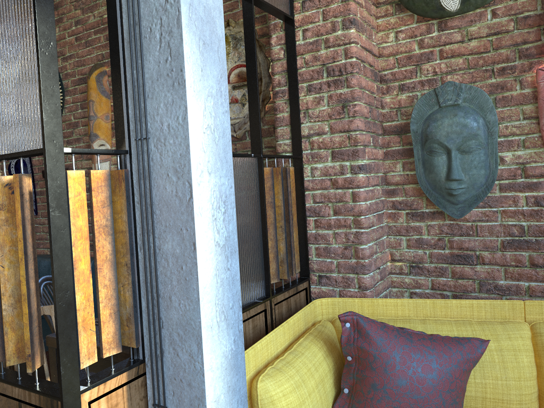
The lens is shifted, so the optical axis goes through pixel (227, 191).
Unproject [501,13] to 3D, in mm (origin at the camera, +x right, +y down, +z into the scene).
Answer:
(1221, -797, 2091)

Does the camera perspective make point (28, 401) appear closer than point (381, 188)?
Yes

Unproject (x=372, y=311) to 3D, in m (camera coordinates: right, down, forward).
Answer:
(0.64, 0.53, 2.08)

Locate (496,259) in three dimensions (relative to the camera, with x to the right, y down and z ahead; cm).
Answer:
(124, 31, 215)

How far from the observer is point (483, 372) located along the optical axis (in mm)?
1757

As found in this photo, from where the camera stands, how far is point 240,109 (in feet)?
9.21

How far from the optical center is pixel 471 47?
2.16m

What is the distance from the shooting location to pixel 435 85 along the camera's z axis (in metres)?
2.26

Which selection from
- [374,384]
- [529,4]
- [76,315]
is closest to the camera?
[76,315]

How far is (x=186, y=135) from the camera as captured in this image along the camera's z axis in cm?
120

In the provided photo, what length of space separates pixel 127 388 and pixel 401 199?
1.66 meters

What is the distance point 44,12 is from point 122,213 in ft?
1.79

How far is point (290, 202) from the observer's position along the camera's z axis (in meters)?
2.14

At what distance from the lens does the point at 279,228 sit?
6.87 ft

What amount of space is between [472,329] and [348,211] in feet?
2.25

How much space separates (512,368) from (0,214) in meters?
1.83

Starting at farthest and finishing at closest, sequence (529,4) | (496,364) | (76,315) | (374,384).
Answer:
(529,4)
(496,364)
(374,384)
(76,315)

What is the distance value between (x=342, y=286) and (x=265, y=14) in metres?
1.62

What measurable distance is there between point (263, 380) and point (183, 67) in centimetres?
99

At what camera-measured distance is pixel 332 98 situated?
7.13 feet

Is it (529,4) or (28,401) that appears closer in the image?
(28,401)

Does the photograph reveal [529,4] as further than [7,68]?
Yes

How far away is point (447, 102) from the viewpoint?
7.03 ft
